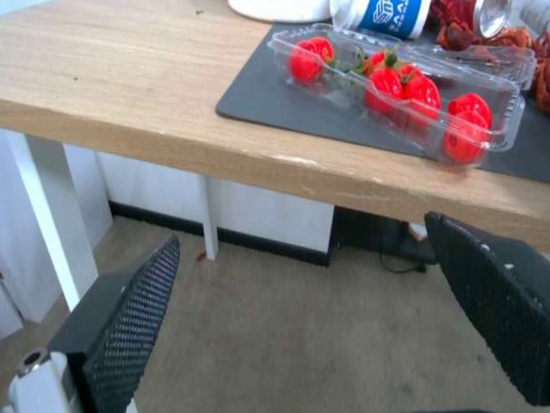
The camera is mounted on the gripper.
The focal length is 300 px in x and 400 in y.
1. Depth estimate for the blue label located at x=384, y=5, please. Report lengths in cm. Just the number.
38
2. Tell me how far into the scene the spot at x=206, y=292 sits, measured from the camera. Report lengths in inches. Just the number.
40
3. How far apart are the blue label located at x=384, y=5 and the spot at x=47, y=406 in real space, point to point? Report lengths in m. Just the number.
0.43
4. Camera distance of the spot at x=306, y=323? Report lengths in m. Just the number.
0.97
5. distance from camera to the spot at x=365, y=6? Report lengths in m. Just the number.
0.37
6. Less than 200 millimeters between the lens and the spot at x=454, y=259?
yes
